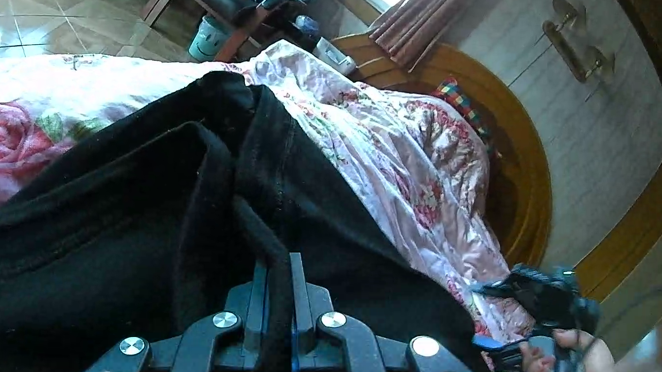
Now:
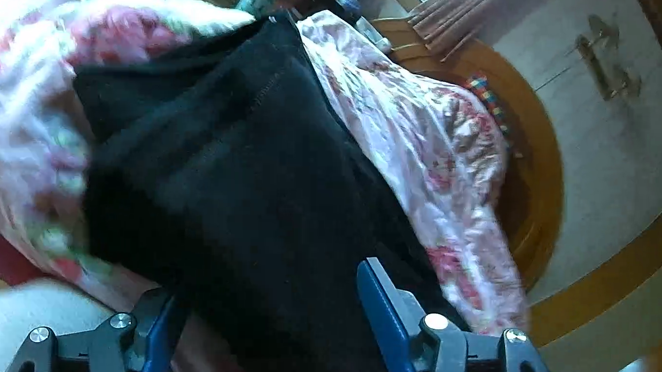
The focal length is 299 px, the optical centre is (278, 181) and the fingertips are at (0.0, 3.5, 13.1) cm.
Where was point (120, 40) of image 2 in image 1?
out of view
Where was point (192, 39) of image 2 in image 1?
[76, 142]
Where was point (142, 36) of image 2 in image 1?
[7, 156]
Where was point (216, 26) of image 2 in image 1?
[113, 111]
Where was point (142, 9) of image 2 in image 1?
[9, 111]
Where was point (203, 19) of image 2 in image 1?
[96, 101]
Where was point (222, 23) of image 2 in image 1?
[124, 101]
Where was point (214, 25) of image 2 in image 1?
[109, 108]
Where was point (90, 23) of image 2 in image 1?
out of view
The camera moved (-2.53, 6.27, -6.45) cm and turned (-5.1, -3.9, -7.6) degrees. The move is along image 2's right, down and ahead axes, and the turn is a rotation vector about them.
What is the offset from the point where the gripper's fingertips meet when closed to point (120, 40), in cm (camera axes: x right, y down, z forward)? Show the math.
Same point in image 1: out of view, so can't triangulate
Depth ≈ 16.0 cm
Right of the camera ≈ -10.3 cm
Down from the camera ≈ -9.2 cm
From the fingertips = (right, down, depth) - fingertips = (-10.3, -9.2, 16.0) - (0.0, 3.5, 13.1) = (-10.3, -12.7, 2.9) cm
Between the fingers? no
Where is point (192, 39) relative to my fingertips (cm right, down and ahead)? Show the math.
Same point in image 1: (76, 142)
Lens distortion: too large to triangulate
Depth ≈ 19.5 cm
Right of the camera ≈ -6.2 cm
Down from the camera ≈ -10.4 cm
From the fingertips = (right, down, depth) - fingertips = (-6.2, -10.4, 19.5) - (0.0, 3.5, 13.1) = (-6.2, -13.9, 6.4) cm
Between the fingers? no
